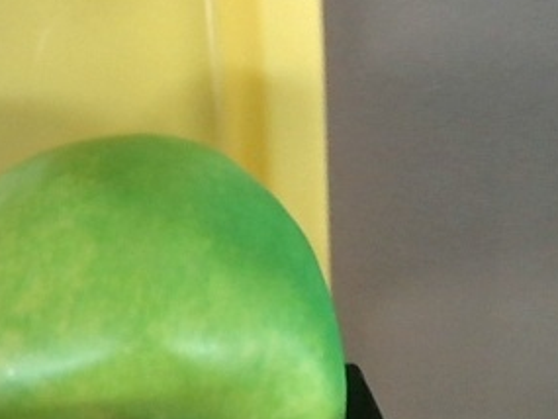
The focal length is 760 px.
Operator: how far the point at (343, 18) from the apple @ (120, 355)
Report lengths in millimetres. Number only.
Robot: 121
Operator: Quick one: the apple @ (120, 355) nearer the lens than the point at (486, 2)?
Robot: Yes.
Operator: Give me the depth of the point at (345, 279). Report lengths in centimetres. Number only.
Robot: 24
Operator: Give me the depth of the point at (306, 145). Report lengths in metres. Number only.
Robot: 0.18
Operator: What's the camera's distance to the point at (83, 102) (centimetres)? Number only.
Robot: 19
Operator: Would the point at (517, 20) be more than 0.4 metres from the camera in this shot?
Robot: No.
